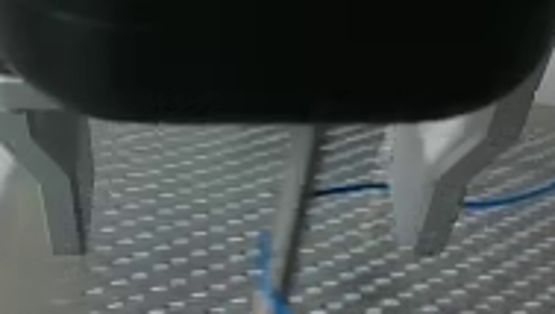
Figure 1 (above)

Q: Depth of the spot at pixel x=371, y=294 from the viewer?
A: ~471 mm.
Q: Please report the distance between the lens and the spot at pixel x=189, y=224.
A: ~497 mm.
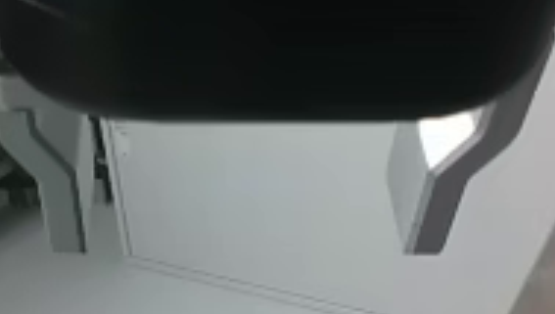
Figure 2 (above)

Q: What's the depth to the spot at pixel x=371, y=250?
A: ~1629 mm.
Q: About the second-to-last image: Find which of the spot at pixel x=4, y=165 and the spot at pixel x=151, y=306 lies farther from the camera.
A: The spot at pixel x=4, y=165.
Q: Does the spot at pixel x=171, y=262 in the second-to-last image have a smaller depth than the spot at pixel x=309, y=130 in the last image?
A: Yes.
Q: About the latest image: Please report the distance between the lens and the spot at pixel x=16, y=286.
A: ~1896 mm.
